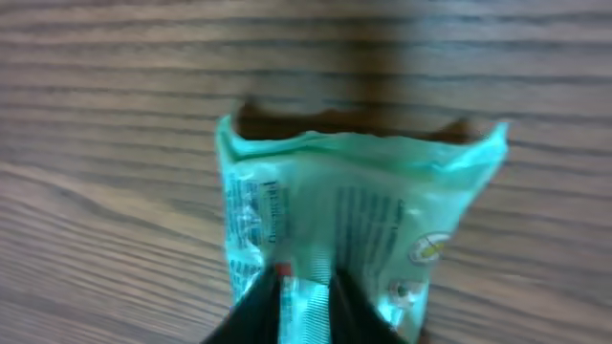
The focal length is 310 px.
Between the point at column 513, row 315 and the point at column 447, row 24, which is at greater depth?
point at column 513, row 315
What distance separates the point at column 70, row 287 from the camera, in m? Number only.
0.151
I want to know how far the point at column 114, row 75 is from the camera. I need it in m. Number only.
0.110
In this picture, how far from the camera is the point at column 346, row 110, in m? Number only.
0.098
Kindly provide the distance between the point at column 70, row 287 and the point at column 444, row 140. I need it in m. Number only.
0.180
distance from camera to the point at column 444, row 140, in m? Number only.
0.096
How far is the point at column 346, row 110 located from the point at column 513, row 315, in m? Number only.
0.095
